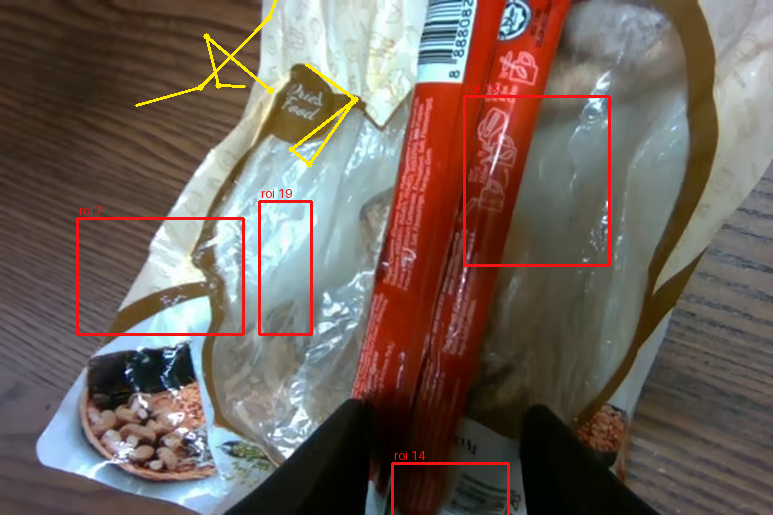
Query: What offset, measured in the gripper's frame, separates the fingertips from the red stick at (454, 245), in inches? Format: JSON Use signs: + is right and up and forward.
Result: {"right_in": 0.0, "up_in": 1.4, "forward_in": 0.3}
